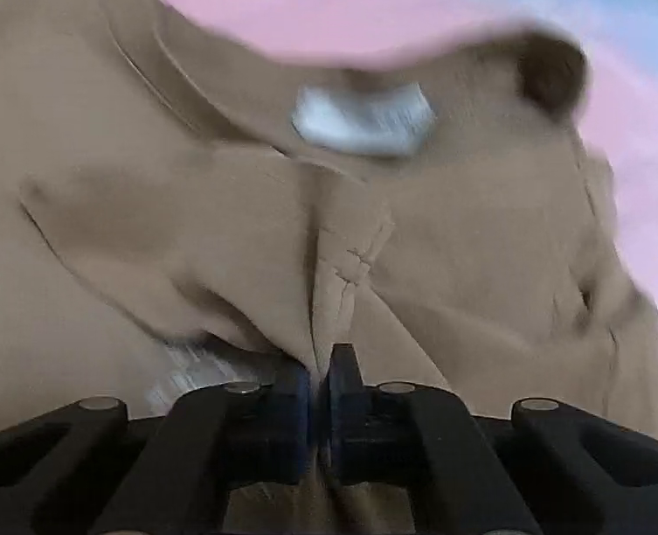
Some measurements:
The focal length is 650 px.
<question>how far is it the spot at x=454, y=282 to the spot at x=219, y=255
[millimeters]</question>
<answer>70 mm.</answer>
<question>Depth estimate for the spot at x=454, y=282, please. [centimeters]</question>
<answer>19.6 cm.</answer>
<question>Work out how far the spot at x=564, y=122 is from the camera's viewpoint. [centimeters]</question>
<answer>25.3 cm.</answer>
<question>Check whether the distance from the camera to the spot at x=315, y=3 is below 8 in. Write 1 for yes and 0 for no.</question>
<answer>0</answer>
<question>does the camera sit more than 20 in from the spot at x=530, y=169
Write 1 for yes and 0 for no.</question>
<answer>0</answer>
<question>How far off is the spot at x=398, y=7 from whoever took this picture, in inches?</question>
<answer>13.4 in.</answer>
